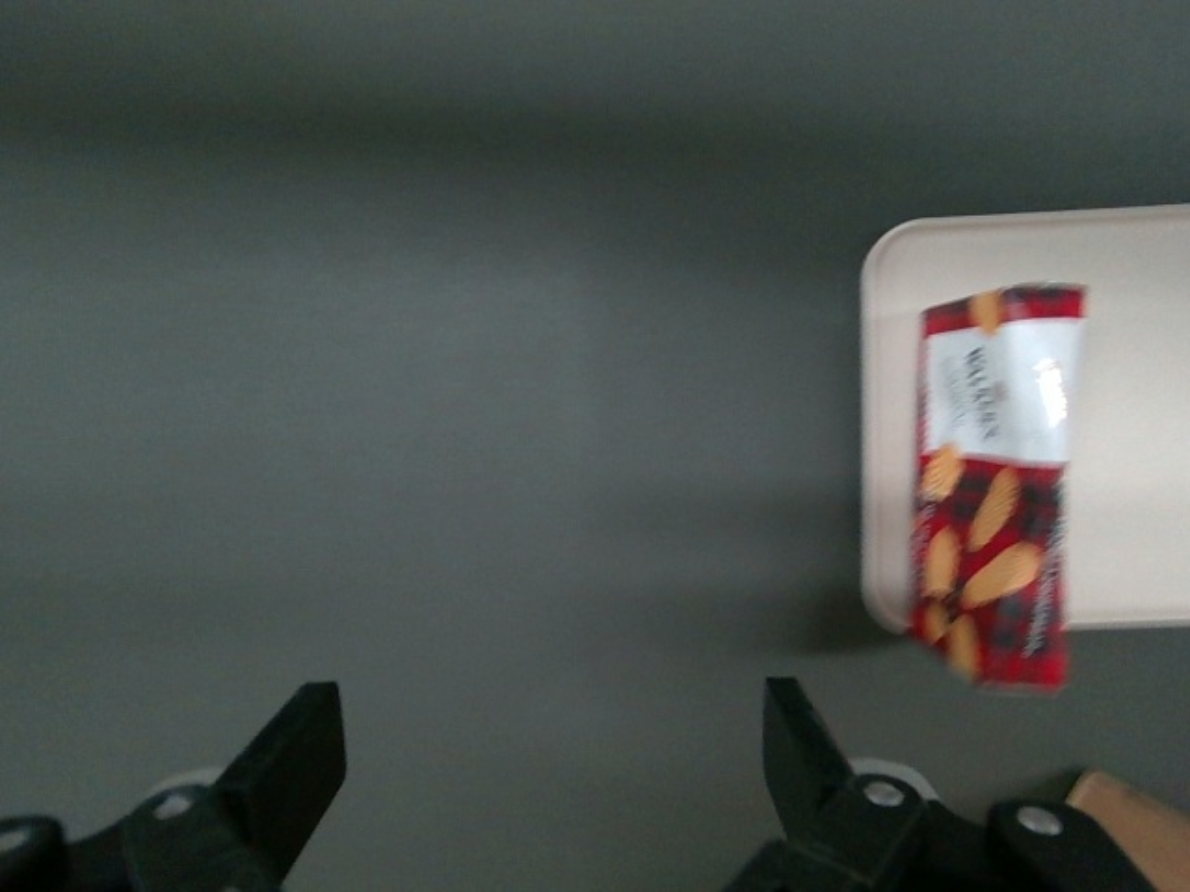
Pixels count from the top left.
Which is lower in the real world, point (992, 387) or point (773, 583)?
point (773, 583)

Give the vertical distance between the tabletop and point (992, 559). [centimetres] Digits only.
10.8

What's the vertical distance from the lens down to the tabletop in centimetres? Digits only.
45.9

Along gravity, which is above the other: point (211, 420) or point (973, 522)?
point (973, 522)

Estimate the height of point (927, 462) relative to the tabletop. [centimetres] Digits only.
5.3

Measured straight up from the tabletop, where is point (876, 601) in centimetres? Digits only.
2.0

